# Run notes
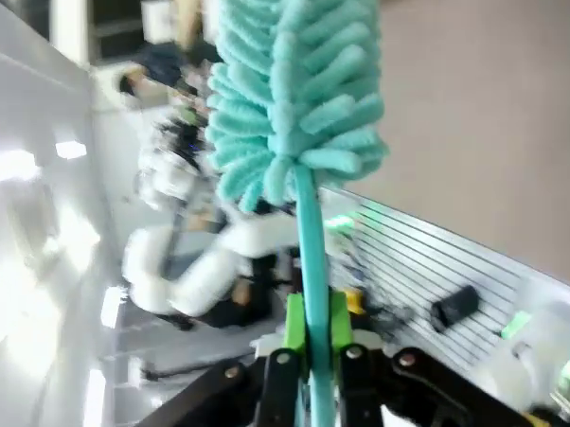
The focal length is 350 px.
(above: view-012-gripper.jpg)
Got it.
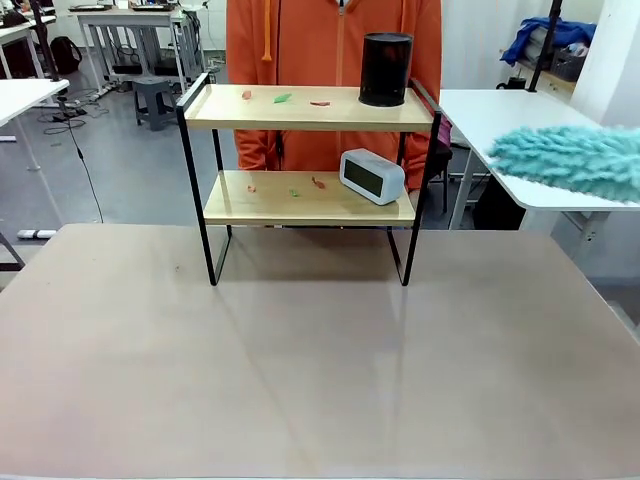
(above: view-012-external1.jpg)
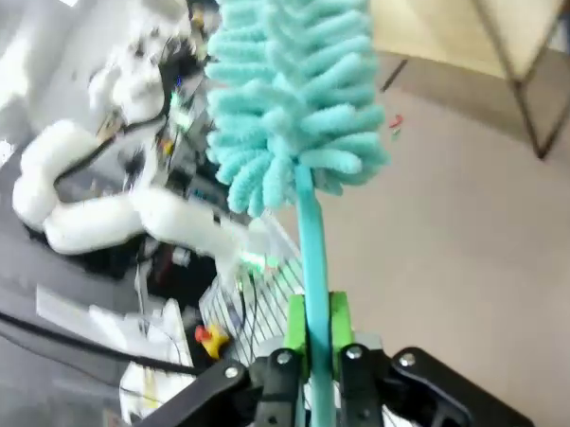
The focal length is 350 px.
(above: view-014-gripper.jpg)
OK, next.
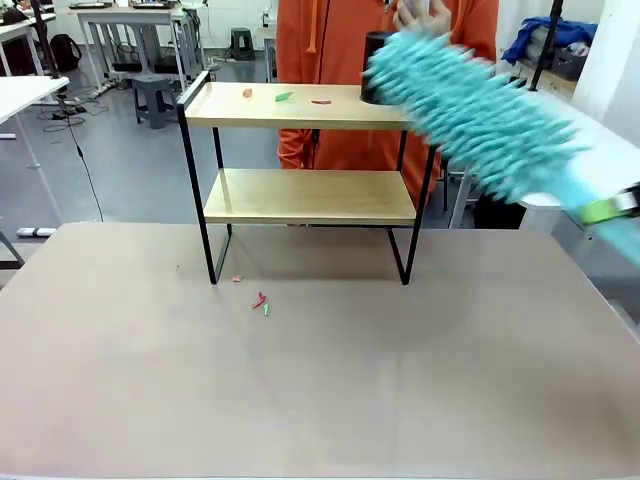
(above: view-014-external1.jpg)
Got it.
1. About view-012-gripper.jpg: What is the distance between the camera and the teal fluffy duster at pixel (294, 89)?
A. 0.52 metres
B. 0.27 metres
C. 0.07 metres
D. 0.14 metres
D. 0.14 metres
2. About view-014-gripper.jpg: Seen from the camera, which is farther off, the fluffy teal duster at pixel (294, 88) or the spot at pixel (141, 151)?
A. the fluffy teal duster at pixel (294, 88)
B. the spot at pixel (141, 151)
B. the spot at pixel (141, 151)
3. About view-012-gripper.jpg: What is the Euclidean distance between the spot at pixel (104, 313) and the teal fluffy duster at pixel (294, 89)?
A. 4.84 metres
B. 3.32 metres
A. 4.84 metres
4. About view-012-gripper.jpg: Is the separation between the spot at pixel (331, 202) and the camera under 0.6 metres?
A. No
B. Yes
A. No
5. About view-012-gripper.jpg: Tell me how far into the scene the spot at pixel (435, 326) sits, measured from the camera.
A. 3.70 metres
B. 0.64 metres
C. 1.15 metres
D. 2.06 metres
B. 0.64 metres
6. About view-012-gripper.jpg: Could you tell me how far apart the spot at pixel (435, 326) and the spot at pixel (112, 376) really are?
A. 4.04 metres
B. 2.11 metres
A. 4.04 metres
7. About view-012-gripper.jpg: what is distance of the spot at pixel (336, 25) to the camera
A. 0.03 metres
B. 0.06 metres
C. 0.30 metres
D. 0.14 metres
D. 0.14 metres
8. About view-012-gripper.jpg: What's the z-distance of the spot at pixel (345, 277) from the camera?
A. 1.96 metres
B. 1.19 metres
B. 1.19 metres
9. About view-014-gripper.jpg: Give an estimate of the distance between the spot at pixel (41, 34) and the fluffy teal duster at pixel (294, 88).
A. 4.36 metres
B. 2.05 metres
A. 4.36 metres
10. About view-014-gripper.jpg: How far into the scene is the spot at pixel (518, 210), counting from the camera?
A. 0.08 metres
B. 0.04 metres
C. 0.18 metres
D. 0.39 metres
D. 0.39 metres
